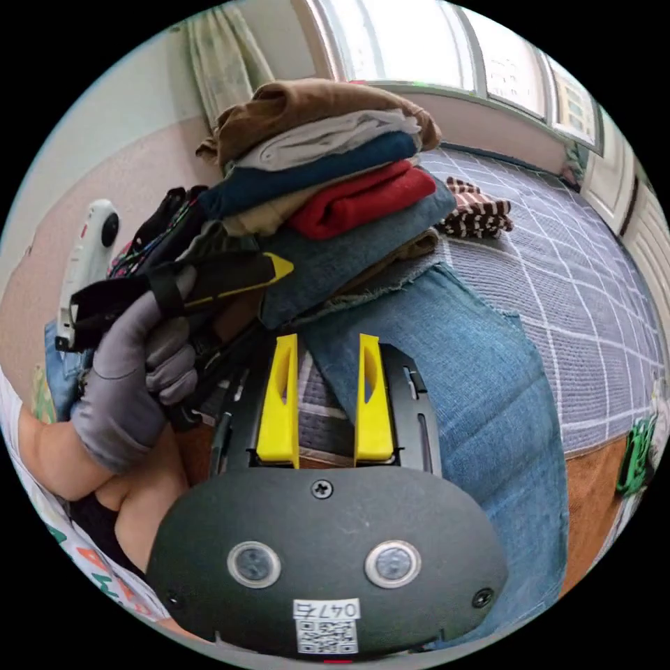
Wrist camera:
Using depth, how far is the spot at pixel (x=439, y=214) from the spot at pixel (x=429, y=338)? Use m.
I'd say 0.212 m.
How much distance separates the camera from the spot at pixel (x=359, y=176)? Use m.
Approximately 0.183 m.
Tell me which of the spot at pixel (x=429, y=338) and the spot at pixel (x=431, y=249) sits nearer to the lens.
Going with the spot at pixel (x=429, y=338).
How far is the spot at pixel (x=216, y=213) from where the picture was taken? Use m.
0.160 m, roughly.
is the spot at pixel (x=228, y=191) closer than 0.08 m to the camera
No.
